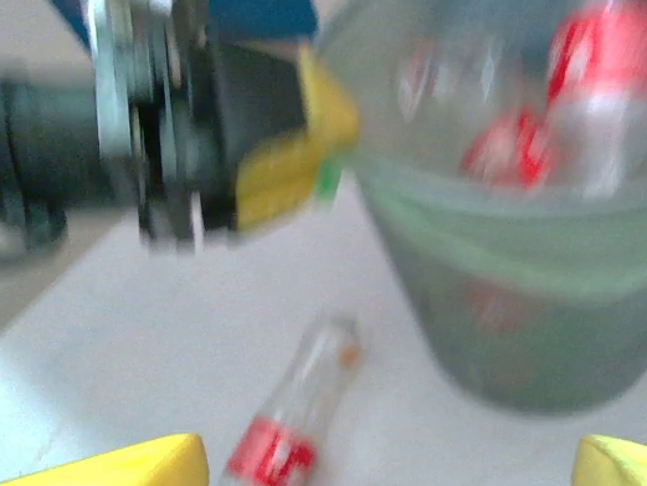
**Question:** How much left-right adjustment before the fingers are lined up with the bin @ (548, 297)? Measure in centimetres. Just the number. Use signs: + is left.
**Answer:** -7.4

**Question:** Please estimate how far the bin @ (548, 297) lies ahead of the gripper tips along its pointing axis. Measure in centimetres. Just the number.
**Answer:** 13.4

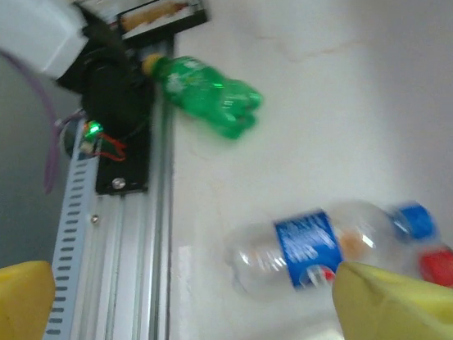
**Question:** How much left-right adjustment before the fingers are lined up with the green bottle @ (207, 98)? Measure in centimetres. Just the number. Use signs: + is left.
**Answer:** -1.6

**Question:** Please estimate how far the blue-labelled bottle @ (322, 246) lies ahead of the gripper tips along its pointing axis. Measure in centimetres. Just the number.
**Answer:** 12.0

